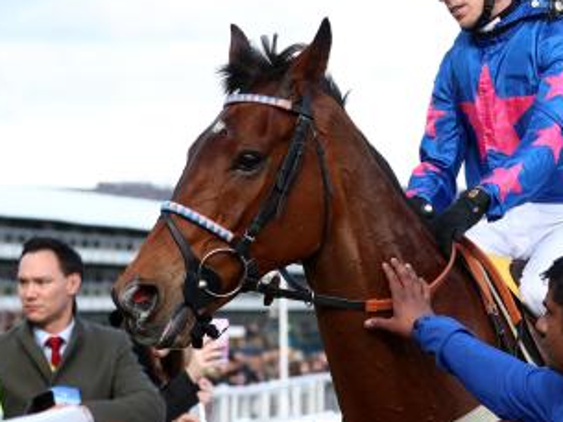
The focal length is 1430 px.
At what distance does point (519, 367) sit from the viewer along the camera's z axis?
2961mm

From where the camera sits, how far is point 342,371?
3.41 meters

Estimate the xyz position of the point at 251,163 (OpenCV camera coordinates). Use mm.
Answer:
(-68, -112, 3323)

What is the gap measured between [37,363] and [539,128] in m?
2.03

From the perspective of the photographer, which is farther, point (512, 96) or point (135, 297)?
point (512, 96)

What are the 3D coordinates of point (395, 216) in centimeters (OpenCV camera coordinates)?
(28, 1, 350)

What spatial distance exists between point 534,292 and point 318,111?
0.75 meters

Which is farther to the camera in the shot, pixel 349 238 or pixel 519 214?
pixel 519 214

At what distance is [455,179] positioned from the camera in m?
4.17

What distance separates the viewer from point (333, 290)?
11.2 ft

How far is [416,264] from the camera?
11.4ft

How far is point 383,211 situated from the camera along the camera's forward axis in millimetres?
3468

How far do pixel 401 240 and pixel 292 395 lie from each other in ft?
43.5

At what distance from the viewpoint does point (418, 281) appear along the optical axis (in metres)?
3.35

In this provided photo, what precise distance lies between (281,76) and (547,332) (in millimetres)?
1129

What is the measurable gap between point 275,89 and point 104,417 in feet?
5.37

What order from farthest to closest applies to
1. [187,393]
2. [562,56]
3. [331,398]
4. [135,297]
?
[331,398] > [187,393] > [562,56] > [135,297]

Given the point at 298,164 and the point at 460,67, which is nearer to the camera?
the point at 298,164

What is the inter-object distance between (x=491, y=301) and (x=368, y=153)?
19.2 inches

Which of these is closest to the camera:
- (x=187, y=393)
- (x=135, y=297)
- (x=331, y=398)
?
(x=135, y=297)

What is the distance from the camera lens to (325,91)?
3.54 metres

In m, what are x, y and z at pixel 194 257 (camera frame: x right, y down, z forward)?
(-0.19, 0.10, 3.17)

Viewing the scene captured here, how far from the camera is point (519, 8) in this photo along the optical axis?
12.8 ft
